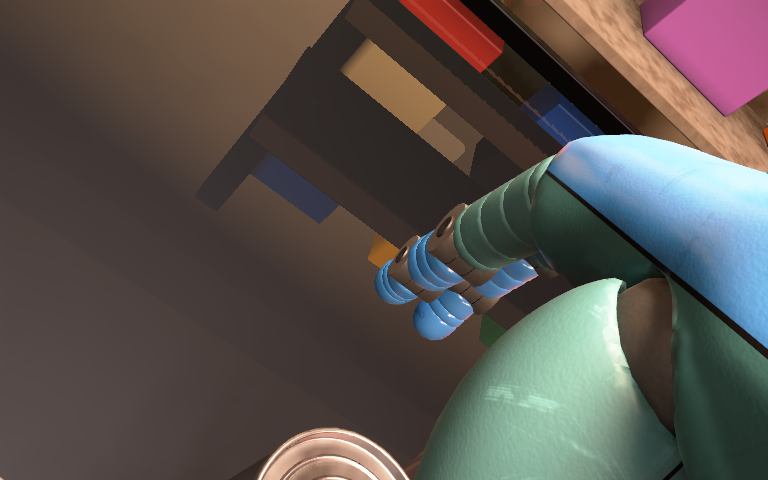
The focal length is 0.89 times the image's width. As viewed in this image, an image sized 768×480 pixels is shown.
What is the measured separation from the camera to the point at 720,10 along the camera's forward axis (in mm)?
1380

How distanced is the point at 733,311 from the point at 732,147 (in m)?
1.55

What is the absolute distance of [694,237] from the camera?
0.268 ft

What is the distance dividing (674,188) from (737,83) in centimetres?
158.7

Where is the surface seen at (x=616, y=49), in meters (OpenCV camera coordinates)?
(0.437, -0.358, 1.287)

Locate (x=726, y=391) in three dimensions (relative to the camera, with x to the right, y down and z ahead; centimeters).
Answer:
(3.3, 1.4, 6.6)

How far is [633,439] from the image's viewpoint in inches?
3.07

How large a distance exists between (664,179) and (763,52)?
1561 millimetres

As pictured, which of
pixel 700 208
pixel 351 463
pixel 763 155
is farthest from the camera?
pixel 763 155

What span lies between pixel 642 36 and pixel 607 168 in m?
1.49

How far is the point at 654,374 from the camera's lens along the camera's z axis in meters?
0.08

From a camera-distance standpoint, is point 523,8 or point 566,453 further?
point 523,8

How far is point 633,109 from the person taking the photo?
227.1cm

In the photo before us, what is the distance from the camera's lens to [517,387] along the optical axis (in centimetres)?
8.5

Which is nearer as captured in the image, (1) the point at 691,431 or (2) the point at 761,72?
(1) the point at 691,431

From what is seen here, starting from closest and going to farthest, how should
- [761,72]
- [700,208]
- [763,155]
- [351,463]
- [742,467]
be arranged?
[742,467] → [700,208] → [351,463] → [761,72] → [763,155]

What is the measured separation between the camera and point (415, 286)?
0.20 m

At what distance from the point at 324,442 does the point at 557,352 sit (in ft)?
0.46

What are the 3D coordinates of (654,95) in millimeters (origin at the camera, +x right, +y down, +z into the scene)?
(524, -280, 1328)

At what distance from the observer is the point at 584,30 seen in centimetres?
127.4

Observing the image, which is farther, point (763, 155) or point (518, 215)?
point (763, 155)

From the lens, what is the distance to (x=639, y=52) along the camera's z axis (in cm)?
137.0

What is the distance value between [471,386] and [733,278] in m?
0.04
